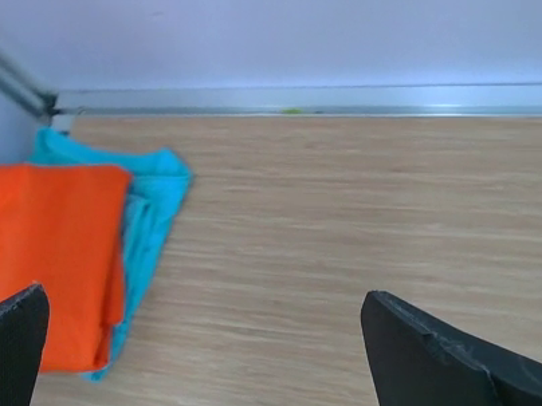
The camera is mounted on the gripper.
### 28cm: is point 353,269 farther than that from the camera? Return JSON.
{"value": true}

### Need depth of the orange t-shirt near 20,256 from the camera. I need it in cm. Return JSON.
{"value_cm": 47.0}

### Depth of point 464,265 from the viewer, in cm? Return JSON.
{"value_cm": 44.7}

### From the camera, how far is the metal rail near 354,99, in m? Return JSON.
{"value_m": 0.524}

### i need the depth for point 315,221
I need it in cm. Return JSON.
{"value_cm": 48.6}

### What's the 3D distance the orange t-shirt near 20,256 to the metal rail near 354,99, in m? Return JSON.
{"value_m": 0.351}

